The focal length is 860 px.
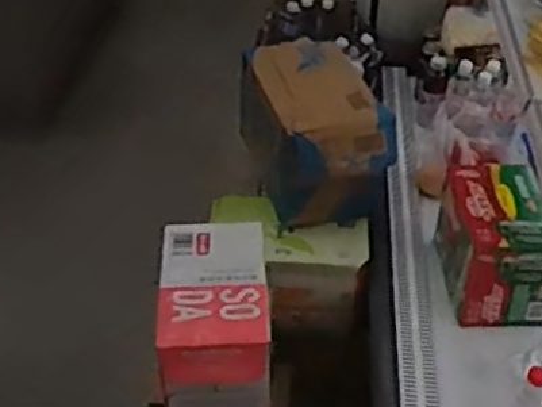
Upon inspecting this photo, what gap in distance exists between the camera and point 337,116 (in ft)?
5.681

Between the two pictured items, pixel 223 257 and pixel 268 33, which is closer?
pixel 223 257

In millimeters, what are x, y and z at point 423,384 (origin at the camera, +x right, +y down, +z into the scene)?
(266, 315, 1490)

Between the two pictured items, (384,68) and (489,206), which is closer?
(489,206)

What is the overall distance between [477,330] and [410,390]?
0.646ft

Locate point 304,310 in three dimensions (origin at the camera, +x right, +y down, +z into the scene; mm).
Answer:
(69, 219, 1761)

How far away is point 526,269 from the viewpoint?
1549 mm

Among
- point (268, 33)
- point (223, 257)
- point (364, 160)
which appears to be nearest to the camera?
point (223, 257)

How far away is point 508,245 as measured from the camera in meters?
1.523

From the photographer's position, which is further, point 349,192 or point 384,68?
point 384,68

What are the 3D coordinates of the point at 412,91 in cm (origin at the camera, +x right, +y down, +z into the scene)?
(38.1, -30.1, 230.3)

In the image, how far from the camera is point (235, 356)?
4.455ft

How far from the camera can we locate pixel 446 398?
146.0 cm

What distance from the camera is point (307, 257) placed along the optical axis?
1.688 m

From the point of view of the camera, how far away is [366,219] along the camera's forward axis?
173.6cm

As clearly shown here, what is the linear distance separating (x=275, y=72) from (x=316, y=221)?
31.2 cm

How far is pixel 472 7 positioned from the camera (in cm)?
215.4

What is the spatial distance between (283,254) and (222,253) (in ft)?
0.807

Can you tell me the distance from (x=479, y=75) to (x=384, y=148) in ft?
1.520

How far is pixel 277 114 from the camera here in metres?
1.594

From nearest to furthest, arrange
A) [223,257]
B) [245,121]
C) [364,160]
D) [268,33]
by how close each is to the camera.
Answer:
1. [223,257]
2. [364,160]
3. [245,121]
4. [268,33]

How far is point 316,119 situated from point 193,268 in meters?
0.435

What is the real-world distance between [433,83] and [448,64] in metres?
0.081
